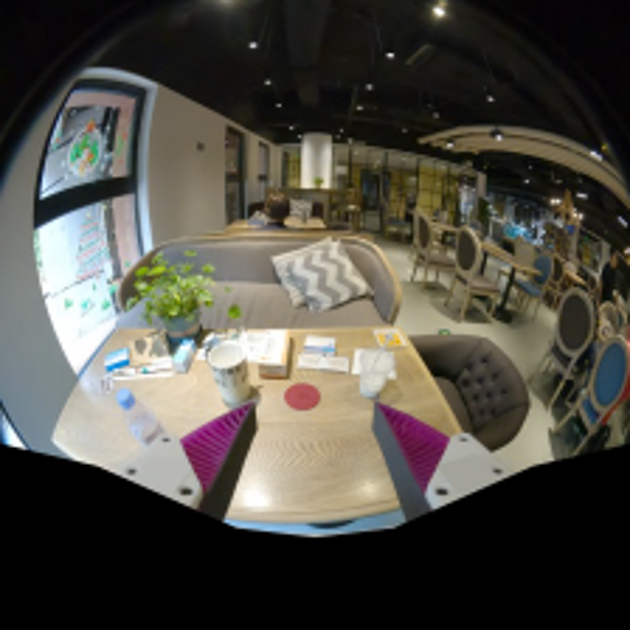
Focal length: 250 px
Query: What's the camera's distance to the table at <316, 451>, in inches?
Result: about 18.1 in
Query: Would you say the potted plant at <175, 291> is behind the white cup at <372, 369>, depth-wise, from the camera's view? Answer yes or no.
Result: yes
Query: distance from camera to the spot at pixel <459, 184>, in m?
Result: about 5.295 m
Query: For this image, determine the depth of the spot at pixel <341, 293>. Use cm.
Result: about 144.6 cm
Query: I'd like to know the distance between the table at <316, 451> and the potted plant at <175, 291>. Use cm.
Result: about 57.4 cm
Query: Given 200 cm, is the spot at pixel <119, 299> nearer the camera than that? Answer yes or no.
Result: yes
